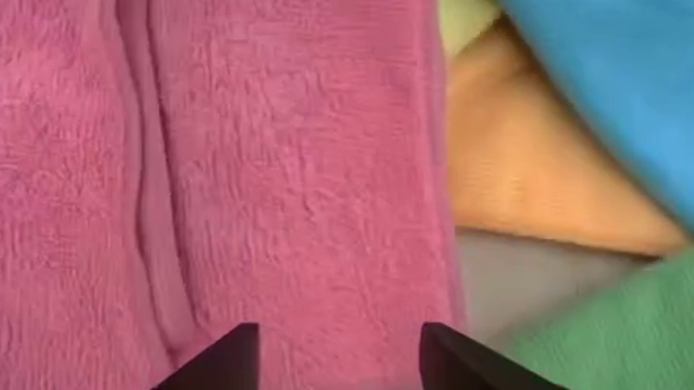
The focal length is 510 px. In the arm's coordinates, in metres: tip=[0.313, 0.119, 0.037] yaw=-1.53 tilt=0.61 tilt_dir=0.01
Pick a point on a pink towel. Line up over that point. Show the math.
Pink towel: at (131, 165)
Going straight down, the gripper lands at: (337, 350)
Gap right in the image ≈ -0.057 m
Gap up in the image ≈ 0.049 m
Image right, in the arm's axes = (cos(yaw), sin(yaw)) = (cos(-1.53), sin(-1.53)) = (0.041, -0.999)
Image up, in the arm's axes = (-sin(yaw), cos(yaw)) = (0.999, 0.041)
Move = gap right × image right + gap up × image up = -0.057 × (0.041, -0.999) + 0.049 × (0.999, 0.041) = (0.047, 0.059) m
Target = tip + move = (0.313, 0.119) + (0.047, 0.059) = (0.360, 0.178) m
Distance to move = √(0.047² + 0.059²) = 0.075 m
Lined up already (within 0.02 m)? 0.075 ≥ 0.02, so no
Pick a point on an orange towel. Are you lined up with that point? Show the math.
Orange towel: at (540, 186)
Going straight down, the gripper lands at: (337, 350)
Gap right in the image ≈ 0.069 m
Gap up in the image ≈ 0.053 m
Image right, in the arm's axes = (cos(yaw), sin(yaw)) = (cos(-1.53), sin(-1.53)) = (0.041, -0.999)
Image up, in the arm's axes = (-sin(yaw), cos(yaw)) = (0.999, 0.041)
Move = gap right × image right + gap up × image up = 0.069 × (0.041, -0.999) + 0.053 × (0.999, 0.041) = (0.056, -0.067) m
Target = tip + move = (0.313, 0.119) + (0.056, -0.067) = (0.369, 0.052) m
Distance to move = √(0.056² + (-0.067)²) = 0.087 m
Lined up (within 0.02 m)? 0.087 ≥ 0.02, so no
